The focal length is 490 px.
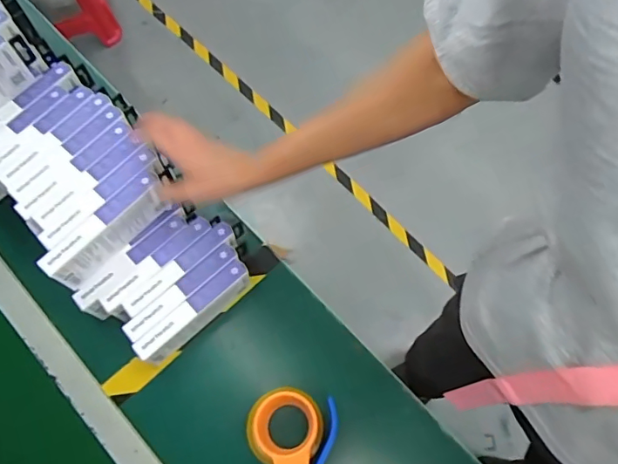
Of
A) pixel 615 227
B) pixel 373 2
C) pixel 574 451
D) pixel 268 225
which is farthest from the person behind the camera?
pixel 373 2

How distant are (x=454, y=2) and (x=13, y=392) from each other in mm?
1097

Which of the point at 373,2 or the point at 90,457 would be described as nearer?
the point at 90,457

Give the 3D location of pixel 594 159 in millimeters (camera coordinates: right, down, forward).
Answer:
(156, -40, 266)

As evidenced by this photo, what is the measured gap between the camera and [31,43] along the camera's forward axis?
694mm

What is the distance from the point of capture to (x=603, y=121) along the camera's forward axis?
0.253 m

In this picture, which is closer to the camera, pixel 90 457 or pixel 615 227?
pixel 615 227

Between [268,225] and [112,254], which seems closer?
[112,254]

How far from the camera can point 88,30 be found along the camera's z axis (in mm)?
1789

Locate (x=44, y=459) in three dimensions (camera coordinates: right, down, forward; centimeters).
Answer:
(-52.6, 45.2, 98.9)

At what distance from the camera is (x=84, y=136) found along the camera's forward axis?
0.659 metres

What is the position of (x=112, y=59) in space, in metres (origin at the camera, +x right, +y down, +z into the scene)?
(-0.719, -0.629, 1.811)

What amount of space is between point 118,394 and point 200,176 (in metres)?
0.339

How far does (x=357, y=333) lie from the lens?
1.551 m

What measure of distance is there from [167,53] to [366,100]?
1.586m

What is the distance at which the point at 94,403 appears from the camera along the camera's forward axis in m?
0.676

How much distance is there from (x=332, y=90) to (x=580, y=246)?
216.1 cm

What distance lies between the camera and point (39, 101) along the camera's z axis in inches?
26.66

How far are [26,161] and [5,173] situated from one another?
0.029m

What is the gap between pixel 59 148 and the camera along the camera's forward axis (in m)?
0.651

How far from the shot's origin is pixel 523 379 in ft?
1.565

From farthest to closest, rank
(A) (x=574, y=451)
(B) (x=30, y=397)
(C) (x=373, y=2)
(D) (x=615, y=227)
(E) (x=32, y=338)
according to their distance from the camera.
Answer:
(C) (x=373, y=2)
(B) (x=30, y=397)
(E) (x=32, y=338)
(A) (x=574, y=451)
(D) (x=615, y=227)

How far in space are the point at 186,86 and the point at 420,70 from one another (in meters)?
1.465
